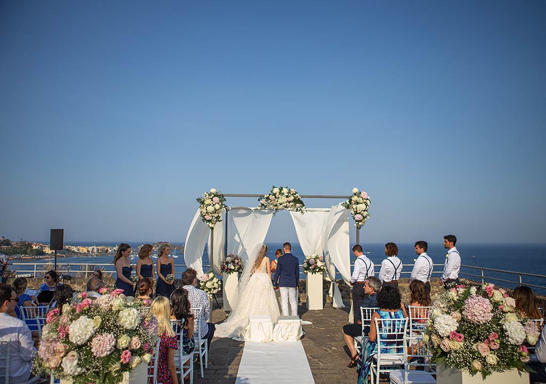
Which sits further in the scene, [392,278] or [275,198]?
[275,198]

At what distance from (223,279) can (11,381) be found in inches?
269

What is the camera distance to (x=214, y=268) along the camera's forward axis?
427 inches

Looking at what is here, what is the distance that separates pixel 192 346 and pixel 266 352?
2.00 m

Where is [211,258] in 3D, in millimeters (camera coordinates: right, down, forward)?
(-1621, 1762, 10672)

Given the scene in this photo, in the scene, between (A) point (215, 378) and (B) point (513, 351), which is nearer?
(B) point (513, 351)

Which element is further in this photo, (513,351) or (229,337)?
(229,337)

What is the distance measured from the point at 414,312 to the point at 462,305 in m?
1.97

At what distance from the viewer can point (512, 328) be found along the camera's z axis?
10.5ft

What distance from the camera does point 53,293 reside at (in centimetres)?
651

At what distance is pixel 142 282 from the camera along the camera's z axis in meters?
5.10

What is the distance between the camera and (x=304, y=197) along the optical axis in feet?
36.9

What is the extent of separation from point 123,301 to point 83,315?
0.96 ft

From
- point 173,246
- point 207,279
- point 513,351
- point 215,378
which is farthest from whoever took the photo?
point 207,279

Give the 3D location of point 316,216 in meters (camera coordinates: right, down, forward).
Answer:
(1.25, 0.71, 11.46)

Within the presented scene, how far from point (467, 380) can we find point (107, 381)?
9.01 feet

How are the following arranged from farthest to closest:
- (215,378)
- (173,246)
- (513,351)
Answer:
(173,246) > (215,378) > (513,351)

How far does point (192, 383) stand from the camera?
5.14 meters

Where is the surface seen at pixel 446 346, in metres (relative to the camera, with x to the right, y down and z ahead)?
(1.41, 1.26, 3.27)

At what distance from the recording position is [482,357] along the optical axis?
3.15 meters

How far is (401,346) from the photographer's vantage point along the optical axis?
4723mm

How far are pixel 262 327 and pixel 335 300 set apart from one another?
13.9 feet

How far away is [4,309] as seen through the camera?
4027 mm
